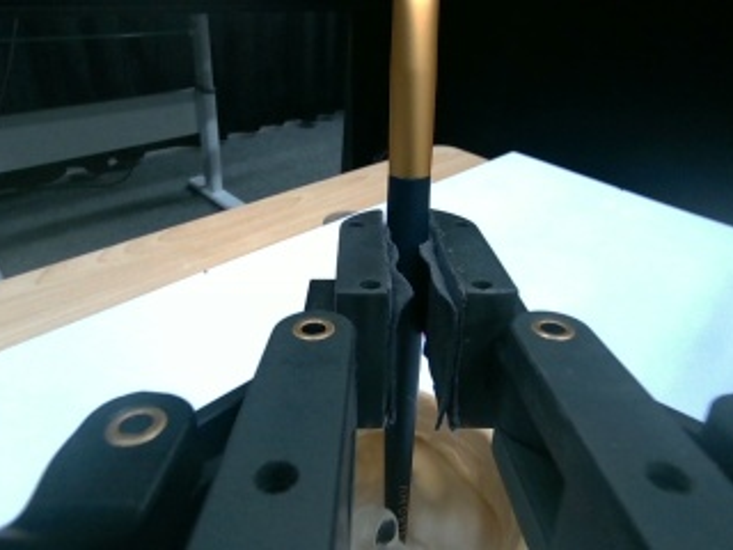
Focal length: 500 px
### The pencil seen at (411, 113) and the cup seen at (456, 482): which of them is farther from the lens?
The cup, it's more distant.

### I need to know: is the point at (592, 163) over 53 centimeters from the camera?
Yes.

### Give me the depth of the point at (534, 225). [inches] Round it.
The camera is 17 inches from the point at (534, 225).

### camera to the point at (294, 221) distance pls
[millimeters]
Estimated at 435 millimeters.

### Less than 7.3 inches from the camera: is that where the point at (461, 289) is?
Yes.

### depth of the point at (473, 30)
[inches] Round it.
Estimated at 42 inches.

